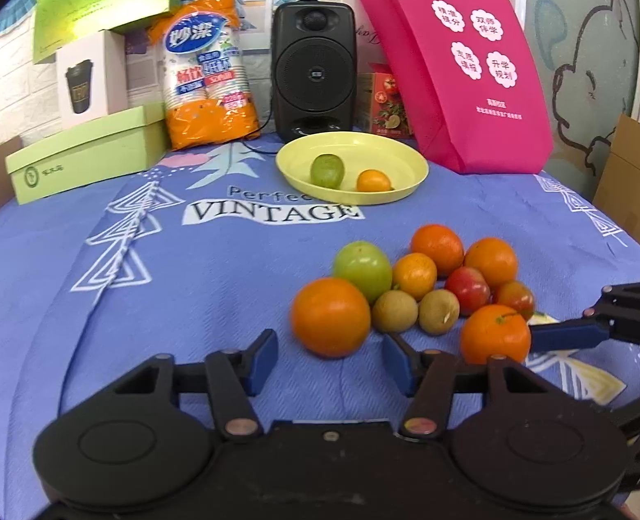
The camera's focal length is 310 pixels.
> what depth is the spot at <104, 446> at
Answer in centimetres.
4.3
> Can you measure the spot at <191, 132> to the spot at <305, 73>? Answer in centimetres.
19.1
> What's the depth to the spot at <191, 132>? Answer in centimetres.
40.7
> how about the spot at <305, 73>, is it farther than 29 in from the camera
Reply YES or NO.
NO.
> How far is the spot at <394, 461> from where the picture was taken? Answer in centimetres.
4.8
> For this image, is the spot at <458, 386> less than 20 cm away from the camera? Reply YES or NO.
YES.
